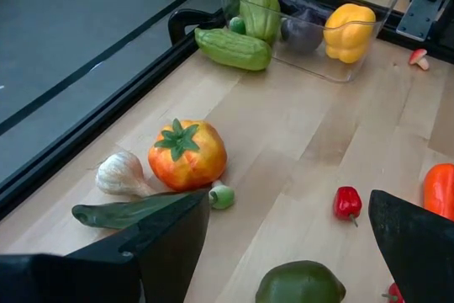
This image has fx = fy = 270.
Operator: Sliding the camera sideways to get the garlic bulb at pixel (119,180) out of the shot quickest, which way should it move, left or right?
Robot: Right.
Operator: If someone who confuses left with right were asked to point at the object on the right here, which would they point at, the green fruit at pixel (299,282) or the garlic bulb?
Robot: The garlic bulb.
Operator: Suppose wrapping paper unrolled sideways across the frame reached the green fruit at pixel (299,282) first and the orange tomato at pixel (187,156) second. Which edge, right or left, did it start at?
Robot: Right.
